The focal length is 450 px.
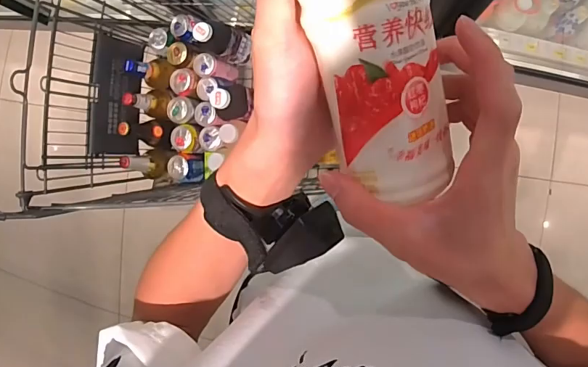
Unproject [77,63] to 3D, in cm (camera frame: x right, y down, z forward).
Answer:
(-44.7, -23.3, 80.9)

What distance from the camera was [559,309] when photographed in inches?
11.63

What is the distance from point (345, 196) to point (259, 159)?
5.9 centimetres

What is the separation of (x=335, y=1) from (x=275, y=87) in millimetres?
57

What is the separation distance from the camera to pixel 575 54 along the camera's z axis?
3.368 ft

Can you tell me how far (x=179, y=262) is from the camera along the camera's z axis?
1.143 ft

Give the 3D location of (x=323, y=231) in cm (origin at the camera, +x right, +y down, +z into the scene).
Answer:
(1.9, 3.2, 29.4)

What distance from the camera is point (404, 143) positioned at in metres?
0.221

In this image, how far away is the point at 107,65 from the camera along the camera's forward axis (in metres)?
0.874

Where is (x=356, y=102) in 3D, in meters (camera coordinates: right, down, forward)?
(0.031, -0.040, 0.216)

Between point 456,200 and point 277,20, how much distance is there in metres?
0.128

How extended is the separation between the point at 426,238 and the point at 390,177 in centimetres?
3.8

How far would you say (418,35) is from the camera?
20.3cm

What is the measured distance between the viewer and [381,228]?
0.751 feet

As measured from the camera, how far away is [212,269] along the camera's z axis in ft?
1.137

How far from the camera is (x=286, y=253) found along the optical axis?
0.317 m
